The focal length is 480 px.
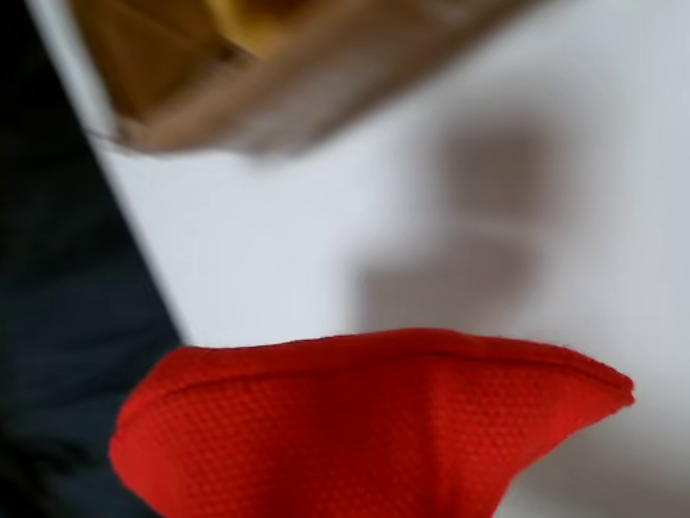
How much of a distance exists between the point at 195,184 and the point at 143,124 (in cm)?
9.9

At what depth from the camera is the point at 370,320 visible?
20.3 cm

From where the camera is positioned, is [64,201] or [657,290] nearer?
[657,290]

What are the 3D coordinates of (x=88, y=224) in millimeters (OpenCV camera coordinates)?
(-186, -25, 359)

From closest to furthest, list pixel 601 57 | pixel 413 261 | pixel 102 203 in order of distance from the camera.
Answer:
pixel 601 57 → pixel 413 261 → pixel 102 203

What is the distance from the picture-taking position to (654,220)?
13.7cm

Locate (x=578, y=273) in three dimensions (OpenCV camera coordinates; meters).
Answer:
(0.075, 0.005, 0.153)

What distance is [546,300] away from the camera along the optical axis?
161 mm

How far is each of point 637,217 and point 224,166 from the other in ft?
0.542

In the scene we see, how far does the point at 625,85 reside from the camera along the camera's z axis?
13.2 cm

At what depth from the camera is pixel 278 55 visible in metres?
0.109

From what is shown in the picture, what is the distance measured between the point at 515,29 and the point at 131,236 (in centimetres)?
30.1

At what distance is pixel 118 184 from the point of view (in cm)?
26.6

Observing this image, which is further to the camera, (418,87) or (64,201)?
(64,201)

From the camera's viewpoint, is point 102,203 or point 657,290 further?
point 102,203

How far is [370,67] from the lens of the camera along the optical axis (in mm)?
141

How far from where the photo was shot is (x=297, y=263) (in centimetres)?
21.6

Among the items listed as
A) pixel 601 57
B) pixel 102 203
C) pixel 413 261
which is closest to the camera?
pixel 601 57

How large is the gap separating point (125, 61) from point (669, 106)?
15.1 cm

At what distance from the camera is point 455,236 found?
172mm

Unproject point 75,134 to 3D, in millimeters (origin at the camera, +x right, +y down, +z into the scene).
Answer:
(-197, -91, 364)

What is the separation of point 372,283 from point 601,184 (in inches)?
3.59

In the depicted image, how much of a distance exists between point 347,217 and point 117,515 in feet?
1.048
